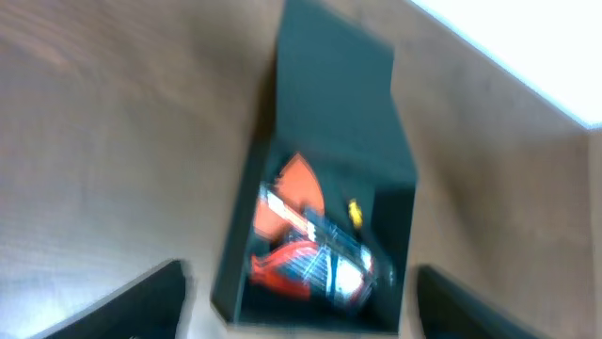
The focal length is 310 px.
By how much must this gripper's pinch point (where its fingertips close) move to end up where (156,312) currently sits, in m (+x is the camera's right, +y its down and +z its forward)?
(-0.037, 0.003, -0.017)

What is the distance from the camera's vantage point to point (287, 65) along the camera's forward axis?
37.0 cm

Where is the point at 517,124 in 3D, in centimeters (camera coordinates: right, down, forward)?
(47.0, -10.0, 66.3)

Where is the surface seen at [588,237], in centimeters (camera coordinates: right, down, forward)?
(71.1, 16.8, 75.5)

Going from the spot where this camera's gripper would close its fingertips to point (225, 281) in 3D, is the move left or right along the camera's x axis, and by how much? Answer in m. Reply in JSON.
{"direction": "left", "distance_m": 0.075}

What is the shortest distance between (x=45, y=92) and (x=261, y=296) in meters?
0.289

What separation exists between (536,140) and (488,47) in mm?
246

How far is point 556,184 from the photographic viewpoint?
28.07 inches

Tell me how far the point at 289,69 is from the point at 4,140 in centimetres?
27.8

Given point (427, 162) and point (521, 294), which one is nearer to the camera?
point (427, 162)

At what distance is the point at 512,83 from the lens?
26.54 inches

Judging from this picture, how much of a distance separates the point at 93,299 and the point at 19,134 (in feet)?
0.524

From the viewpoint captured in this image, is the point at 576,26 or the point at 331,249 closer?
the point at 331,249

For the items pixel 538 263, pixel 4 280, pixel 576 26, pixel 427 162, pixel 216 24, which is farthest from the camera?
pixel 538 263

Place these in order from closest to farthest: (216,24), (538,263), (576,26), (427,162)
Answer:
(216,24)
(427,162)
(576,26)
(538,263)

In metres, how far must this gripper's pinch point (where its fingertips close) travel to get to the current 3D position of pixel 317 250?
0.256

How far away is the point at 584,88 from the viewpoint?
2.357 feet

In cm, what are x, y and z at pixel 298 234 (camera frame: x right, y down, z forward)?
(-0.5, 7.0, 33.8)

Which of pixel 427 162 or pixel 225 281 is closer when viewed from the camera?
pixel 225 281

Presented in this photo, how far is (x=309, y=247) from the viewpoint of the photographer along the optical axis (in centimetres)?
33.6

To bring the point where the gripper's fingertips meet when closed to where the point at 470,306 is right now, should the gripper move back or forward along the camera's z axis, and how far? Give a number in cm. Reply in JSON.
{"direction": "back", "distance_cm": 2.8}

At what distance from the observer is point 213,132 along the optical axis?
345 millimetres

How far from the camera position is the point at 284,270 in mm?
341

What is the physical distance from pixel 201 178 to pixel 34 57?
183 mm

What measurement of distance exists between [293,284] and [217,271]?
3.44 inches

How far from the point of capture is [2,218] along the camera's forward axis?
252 mm

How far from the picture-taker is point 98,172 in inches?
11.33
